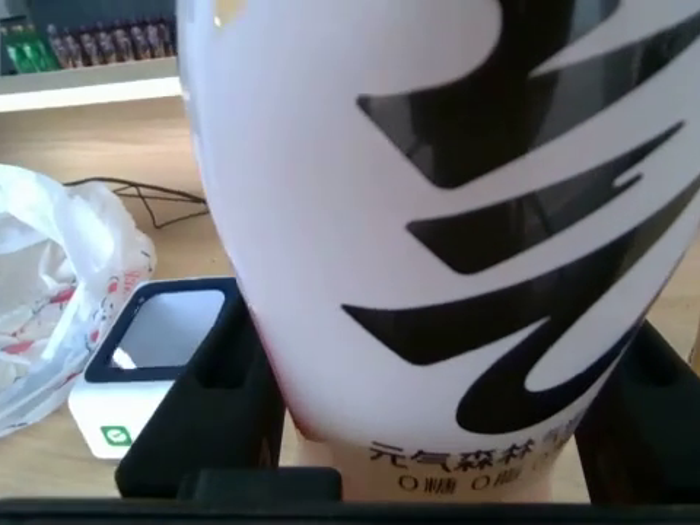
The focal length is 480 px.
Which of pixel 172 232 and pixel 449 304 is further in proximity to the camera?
pixel 172 232

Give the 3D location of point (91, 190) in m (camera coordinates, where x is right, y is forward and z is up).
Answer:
(-0.253, 0.491, 0.071)

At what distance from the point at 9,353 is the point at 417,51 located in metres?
0.52

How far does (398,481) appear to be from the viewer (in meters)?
0.08

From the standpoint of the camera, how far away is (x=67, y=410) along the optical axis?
0.38 metres

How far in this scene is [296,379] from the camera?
0.252 feet

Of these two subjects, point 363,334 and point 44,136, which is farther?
point 44,136

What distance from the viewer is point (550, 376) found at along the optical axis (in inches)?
2.62

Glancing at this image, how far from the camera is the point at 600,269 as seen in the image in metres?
0.06

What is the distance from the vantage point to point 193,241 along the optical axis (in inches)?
23.04

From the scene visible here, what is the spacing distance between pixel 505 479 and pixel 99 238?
46.0cm

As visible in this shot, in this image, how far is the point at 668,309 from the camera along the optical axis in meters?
0.35

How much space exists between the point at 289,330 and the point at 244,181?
0.02 meters

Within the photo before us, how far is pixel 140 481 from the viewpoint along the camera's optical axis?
6.8 cm

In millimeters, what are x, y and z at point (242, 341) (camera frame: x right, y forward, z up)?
(-20, 95, -15)

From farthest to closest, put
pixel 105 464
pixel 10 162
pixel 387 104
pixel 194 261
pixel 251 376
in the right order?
pixel 10 162, pixel 194 261, pixel 105 464, pixel 251 376, pixel 387 104

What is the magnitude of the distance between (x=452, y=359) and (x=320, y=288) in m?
0.02

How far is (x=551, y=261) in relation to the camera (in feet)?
0.18

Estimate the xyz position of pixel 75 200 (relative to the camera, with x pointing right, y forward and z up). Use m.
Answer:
(-0.257, 0.472, 0.058)

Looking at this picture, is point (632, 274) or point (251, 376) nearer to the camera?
point (632, 274)

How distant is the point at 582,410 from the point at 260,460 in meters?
0.05

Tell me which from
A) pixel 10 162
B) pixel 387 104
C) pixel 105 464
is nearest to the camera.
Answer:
pixel 387 104

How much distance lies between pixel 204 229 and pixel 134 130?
190mm
